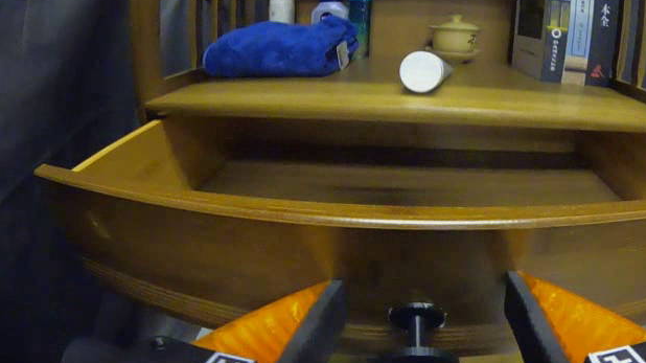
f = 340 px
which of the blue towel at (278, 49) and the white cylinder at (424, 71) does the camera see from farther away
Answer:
the blue towel
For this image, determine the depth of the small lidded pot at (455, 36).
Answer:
45.9 centimetres
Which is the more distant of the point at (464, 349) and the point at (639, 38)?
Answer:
the point at (639, 38)
